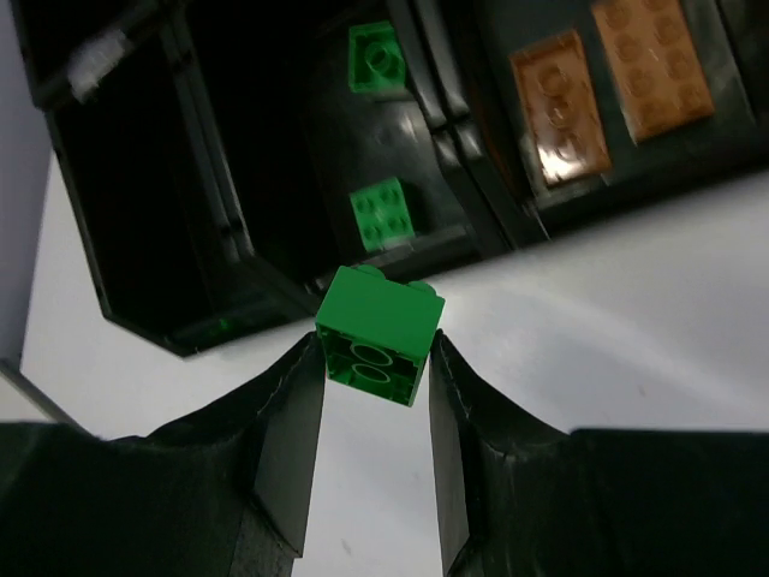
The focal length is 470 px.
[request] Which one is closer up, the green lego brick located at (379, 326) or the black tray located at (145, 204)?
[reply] The green lego brick
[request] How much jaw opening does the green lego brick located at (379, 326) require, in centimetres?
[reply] 3.1cm
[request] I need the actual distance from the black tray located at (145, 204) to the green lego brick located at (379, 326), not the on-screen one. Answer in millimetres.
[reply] 272mm
